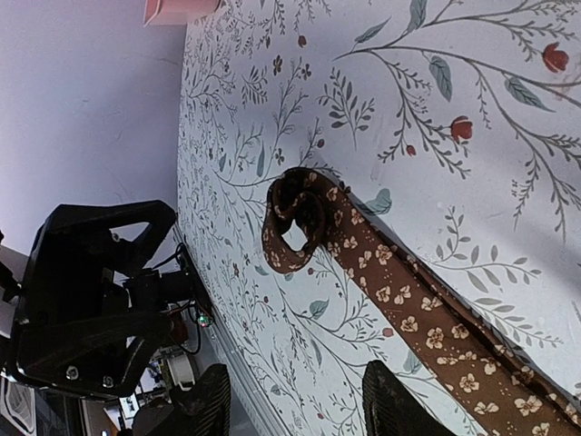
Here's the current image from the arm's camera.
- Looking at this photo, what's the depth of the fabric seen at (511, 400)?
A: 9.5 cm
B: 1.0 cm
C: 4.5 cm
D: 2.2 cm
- A: 9.5 cm
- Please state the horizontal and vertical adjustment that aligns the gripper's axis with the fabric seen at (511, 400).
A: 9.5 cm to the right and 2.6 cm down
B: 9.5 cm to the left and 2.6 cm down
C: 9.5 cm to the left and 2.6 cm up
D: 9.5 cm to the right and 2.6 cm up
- A: 9.5 cm to the right and 2.6 cm down
